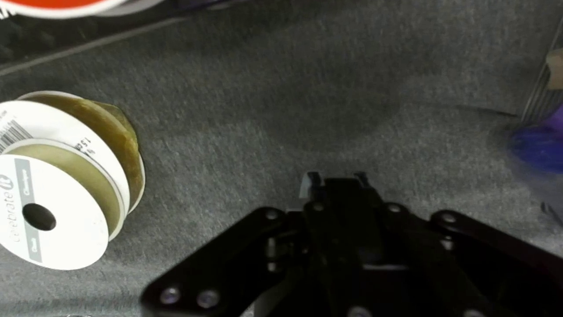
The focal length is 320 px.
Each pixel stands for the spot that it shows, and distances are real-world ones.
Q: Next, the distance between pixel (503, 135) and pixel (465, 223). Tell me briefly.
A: About 11.3 centimetres, straight-line.
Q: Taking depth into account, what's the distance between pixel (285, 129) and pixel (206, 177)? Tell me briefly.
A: The distance is about 6.6 centimetres.
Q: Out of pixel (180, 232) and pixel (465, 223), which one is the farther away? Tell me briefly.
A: Pixel (180, 232) is further.
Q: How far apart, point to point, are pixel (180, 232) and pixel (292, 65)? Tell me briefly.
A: Estimated: 15.2 centimetres.
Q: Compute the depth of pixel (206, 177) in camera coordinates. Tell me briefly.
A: I'd estimate 22.6 centimetres.
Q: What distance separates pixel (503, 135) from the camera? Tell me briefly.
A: Somewhere near 19.7 centimetres.
